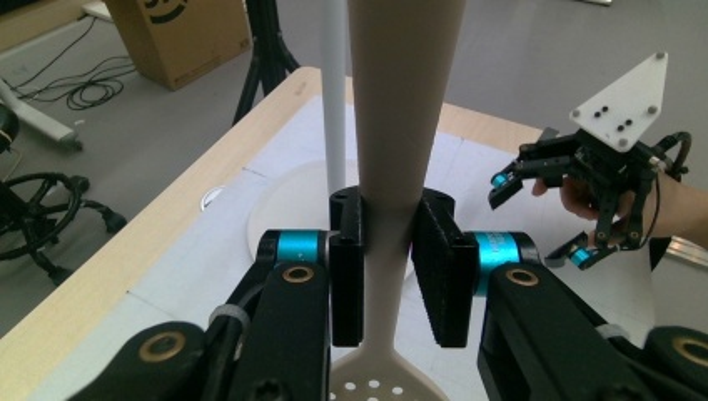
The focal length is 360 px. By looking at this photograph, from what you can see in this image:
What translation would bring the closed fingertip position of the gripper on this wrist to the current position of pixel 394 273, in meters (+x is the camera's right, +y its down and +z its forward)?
(0.004, 0.017, 0.009)

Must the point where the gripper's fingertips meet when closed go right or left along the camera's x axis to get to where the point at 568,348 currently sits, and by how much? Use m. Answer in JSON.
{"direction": "right", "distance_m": 0.022}

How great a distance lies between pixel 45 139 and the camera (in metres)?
1.43

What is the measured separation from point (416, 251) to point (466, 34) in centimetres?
238.3

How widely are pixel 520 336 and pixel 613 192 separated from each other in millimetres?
315

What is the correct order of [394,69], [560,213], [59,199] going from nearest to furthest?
[394,69], [560,213], [59,199]

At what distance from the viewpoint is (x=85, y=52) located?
1.85 m

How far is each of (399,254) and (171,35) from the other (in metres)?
1.77

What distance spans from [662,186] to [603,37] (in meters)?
2.44

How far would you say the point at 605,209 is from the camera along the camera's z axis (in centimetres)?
30.3

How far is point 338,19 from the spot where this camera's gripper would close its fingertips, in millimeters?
186

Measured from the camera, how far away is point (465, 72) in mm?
1895

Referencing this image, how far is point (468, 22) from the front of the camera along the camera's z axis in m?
2.26

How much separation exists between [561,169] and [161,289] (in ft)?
1.38

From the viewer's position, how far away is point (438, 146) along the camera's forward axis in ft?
1.74

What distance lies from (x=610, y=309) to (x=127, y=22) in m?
1.83

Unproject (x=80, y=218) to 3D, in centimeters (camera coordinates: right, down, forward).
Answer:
(-90.9, 5.8, 119.6)

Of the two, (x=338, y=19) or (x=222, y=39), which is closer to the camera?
(x=338, y=19)

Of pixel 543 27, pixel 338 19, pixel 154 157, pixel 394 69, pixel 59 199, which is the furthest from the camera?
pixel 543 27

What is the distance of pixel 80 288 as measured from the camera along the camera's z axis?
39.4 centimetres

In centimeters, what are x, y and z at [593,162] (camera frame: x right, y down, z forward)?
(21.1, -3.3, 31.7)

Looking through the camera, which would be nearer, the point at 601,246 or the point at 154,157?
the point at 601,246

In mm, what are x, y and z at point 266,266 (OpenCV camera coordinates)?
(-19, 14, 79)

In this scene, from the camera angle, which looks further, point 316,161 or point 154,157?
point 154,157

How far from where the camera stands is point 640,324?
0.36m

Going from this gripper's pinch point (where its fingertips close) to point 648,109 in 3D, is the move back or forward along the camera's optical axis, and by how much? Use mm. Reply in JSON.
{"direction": "forward", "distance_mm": 161}

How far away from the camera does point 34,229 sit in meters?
1.03
